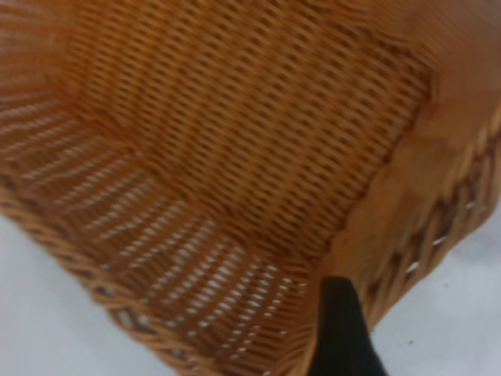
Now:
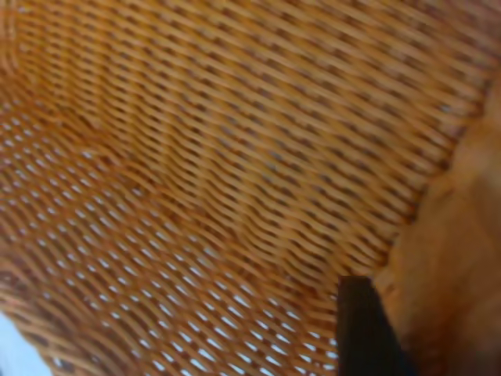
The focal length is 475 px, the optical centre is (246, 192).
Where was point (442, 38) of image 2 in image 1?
[388, 77]
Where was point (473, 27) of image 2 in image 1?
[408, 71]
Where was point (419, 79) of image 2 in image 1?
[372, 102]
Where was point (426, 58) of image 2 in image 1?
[377, 89]
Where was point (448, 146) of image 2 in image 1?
[389, 147]
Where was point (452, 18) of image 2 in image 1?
[395, 64]
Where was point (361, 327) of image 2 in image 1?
on the gripper
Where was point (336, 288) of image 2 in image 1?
on the gripper
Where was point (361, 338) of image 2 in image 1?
on the gripper
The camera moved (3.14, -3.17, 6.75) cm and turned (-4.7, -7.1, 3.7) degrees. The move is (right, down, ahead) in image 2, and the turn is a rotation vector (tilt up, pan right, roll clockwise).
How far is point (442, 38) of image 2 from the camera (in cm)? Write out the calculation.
Match in image 1: (388, 77)
Lens distortion: small
Without the rotation = (388, 77) rotated by (4.7, 7.1, -3.7) degrees = (450, 17)
Disparity in y = 17 - 38 = -21 px
Pixels from centre = 17 - 192 = -175 px
Depth = (focal length × move down - pixels from centre × move ahead) / disparity = (475 × (-3.17) - (-175) × 6.75) / (-21) = (-1505.75 - (-1181.25)) / (-21) = -324.5 / (-21) = 15.5 cm
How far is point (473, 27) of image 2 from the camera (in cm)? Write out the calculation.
Match in image 1: (408, 71)
Lens distortion: small
Without the rotation = (408, 71) rotated by (4.7, 7.1, -3.7) degrees = (472, 8)
Disparity in y = 8 - 27 = -19 px
Pixels from centre = 8 - 192 = -184 px
Depth = (focal length × move down - pixels from centre × move ahead) / disparity = (475 × (-3.17) - (-184) × 6.75) / (-19) = (-1505.75 - (-1242)) / (-19) = -263.75 / (-19) = 13.9 cm
